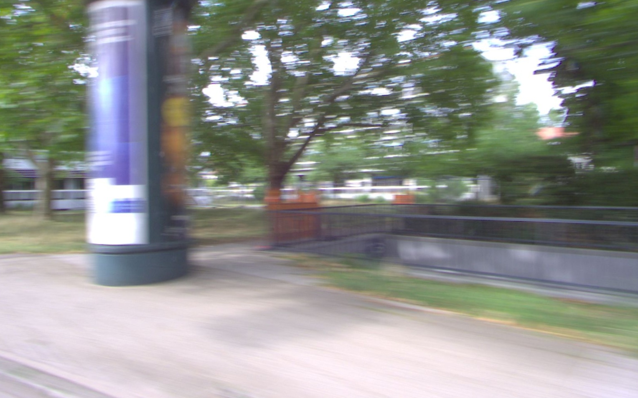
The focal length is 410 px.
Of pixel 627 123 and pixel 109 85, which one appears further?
pixel 627 123

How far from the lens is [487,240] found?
1034cm

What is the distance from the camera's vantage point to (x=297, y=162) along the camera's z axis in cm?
1942

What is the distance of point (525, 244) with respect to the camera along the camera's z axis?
34.0 ft

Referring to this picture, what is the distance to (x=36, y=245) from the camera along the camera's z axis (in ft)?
31.2

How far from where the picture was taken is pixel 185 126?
639cm

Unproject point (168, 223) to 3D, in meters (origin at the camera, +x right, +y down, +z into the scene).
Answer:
(-2.25, 0.35, 6.06)

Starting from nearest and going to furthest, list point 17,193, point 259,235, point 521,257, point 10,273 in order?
point 10,273
point 521,257
point 259,235
point 17,193

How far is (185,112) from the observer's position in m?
6.36

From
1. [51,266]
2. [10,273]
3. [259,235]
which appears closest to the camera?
[10,273]

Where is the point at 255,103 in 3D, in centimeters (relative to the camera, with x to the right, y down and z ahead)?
(-448, -647, 2846)

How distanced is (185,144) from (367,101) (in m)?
14.4

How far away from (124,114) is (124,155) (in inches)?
22.4

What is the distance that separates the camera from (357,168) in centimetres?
4006

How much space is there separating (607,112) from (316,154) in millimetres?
29804

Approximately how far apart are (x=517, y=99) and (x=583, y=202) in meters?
32.6

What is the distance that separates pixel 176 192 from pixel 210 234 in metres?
7.29

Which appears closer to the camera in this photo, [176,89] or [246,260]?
[176,89]

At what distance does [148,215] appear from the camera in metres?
5.84

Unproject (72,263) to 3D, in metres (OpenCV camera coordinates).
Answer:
(-4.65, 1.16, 7.65)

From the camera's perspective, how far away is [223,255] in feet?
29.0

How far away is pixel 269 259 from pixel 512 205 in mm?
7169

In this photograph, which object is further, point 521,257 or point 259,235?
point 259,235
